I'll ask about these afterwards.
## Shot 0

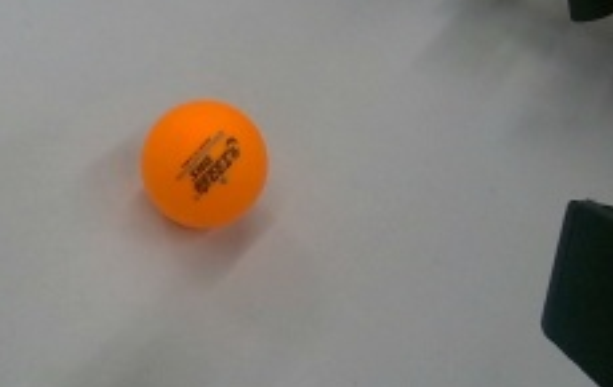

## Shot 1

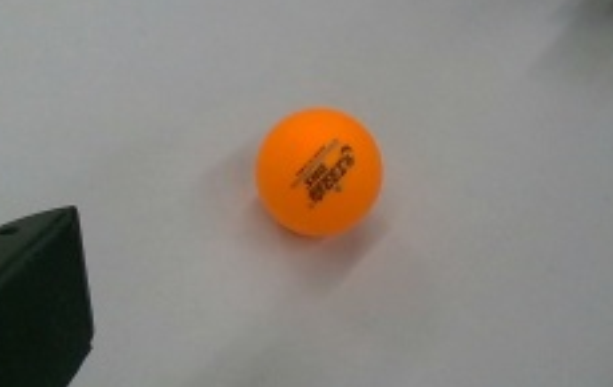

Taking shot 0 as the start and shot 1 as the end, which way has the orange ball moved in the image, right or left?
Right
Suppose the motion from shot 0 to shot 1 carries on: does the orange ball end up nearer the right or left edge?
Right
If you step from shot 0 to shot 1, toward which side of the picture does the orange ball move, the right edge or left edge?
Right edge
